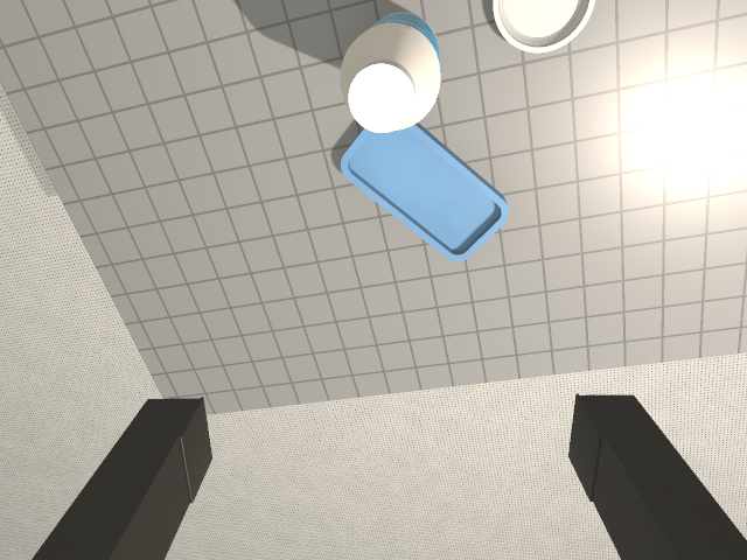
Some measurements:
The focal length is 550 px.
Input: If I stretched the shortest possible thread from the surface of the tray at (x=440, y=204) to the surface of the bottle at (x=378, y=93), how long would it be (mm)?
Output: 10
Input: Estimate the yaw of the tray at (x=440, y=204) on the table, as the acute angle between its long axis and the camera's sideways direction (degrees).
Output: 39
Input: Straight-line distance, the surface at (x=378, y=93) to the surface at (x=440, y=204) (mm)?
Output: 202
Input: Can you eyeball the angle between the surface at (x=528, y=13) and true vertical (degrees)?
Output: 90
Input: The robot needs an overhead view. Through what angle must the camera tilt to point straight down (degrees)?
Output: 29
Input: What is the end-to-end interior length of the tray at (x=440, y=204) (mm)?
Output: 119
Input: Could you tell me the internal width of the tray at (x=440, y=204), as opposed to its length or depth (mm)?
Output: 54
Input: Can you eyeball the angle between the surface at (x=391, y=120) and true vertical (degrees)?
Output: 90
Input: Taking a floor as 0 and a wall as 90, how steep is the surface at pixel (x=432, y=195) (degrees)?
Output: 0
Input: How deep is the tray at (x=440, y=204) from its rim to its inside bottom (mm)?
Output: 9
